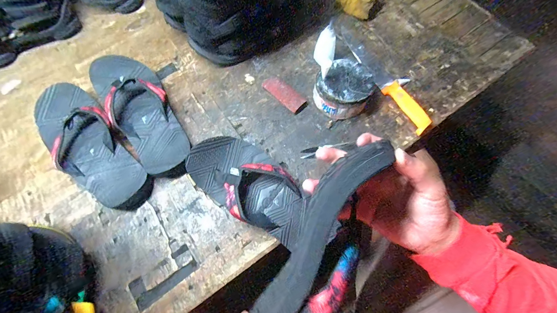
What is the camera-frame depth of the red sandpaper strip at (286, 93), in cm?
49.0
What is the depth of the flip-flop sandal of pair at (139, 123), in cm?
46.2
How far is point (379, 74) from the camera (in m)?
0.496
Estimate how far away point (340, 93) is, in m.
0.428
